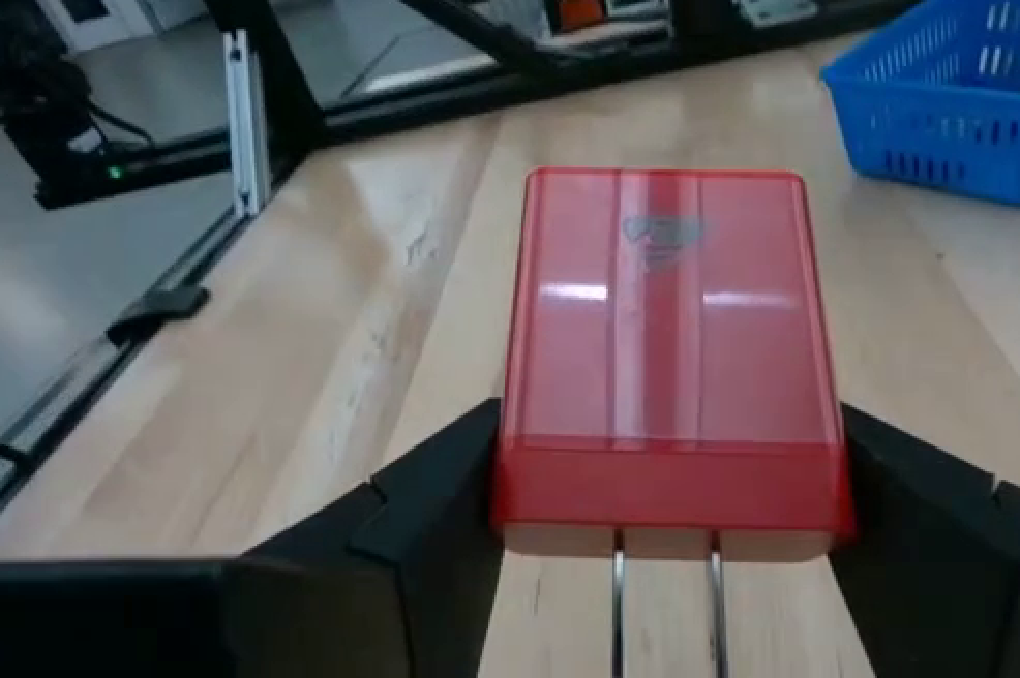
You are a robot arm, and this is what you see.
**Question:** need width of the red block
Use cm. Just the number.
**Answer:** 4.2

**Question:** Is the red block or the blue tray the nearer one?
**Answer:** red block

